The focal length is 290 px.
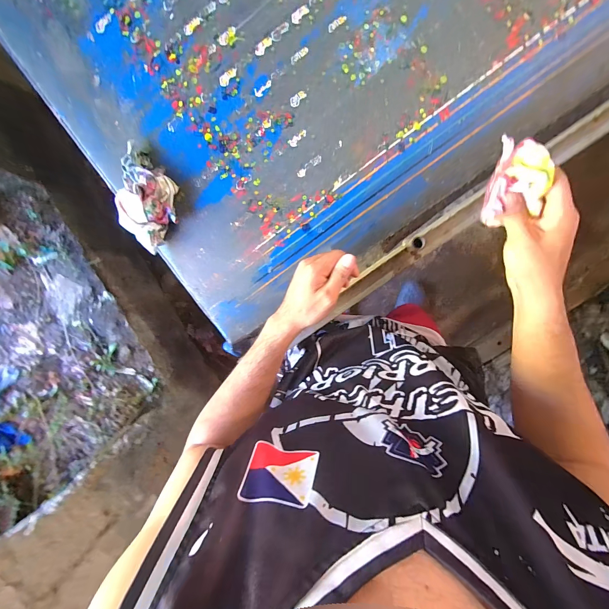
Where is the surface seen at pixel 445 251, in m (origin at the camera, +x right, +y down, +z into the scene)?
(0.673, -0.251, 1.372)

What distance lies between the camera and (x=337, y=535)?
186 mm

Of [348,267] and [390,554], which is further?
[348,267]

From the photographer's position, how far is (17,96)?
104.2 cm

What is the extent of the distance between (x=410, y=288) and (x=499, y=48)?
0.991 m

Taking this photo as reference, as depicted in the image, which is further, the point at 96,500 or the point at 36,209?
the point at 36,209

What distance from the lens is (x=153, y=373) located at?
1125mm

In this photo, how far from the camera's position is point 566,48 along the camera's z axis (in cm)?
45.0

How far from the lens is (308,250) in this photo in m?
0.518

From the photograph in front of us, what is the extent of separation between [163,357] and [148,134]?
851 mm

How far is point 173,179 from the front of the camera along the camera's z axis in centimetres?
52.2

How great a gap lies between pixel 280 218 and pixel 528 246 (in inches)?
14.24

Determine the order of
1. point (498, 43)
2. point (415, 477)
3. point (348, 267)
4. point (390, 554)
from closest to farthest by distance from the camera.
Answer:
point (390, 554), point (415, 477), point (348, 267), point (498, 43)

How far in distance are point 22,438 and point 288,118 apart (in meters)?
1.365

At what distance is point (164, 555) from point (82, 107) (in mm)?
715

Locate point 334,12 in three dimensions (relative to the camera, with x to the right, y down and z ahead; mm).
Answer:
(49, -480, 473)

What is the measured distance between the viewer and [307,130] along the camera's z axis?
19.49 inches

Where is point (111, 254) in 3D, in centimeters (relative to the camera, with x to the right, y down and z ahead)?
(-82.4, -21.5, 122.7)

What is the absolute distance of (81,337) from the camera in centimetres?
111.9

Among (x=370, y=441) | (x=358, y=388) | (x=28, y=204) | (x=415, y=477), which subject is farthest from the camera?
(x=28, y=204)

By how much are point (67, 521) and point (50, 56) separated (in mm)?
958

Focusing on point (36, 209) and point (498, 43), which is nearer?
point (498, 43)

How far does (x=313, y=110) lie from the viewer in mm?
490
